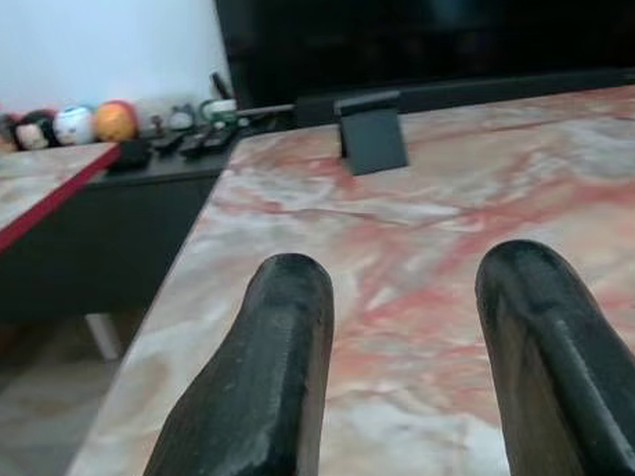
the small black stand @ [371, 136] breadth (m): 0.067
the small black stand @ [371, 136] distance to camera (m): 0.611
